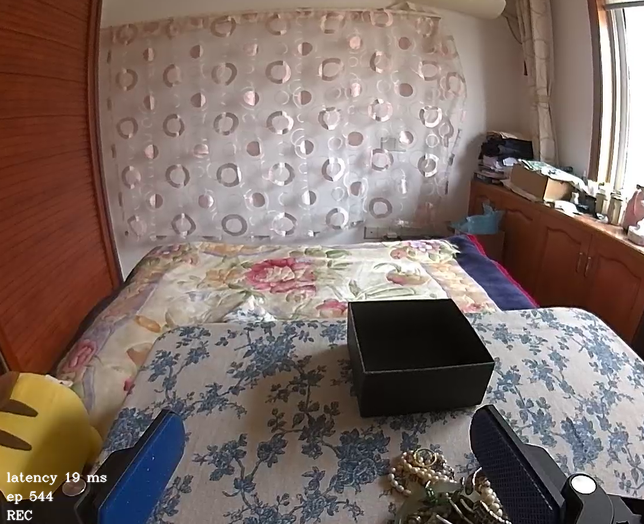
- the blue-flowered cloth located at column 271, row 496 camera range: 0.230 meters.
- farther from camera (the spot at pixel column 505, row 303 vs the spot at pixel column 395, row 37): The spot at pixel column 395, row 37.
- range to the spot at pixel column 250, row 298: 1.082 meters.
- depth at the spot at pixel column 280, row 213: 2.220 meters.
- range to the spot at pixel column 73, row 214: 0.958 meters.
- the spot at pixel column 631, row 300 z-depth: 1.027 meters.
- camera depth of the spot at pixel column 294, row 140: 2.071 meters.
